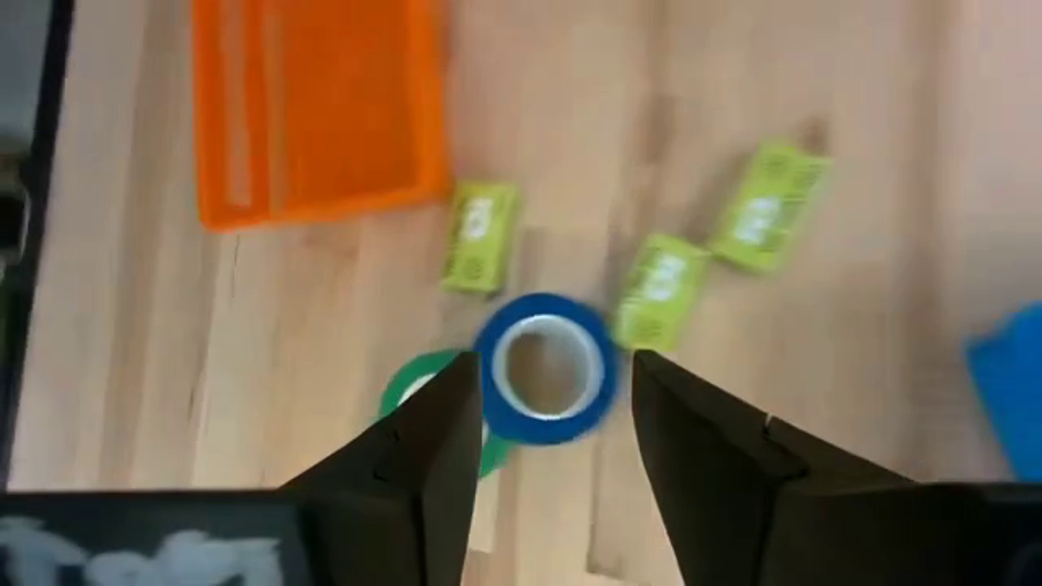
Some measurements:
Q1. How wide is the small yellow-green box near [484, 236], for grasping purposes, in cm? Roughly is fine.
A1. 3 cm

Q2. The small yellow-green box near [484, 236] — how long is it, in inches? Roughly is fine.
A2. 2 in

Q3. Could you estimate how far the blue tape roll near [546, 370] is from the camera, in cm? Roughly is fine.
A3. 25 cm

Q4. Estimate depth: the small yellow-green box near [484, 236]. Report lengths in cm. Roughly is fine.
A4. 25 cm

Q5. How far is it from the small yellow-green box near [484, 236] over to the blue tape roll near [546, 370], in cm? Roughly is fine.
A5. 7 cm

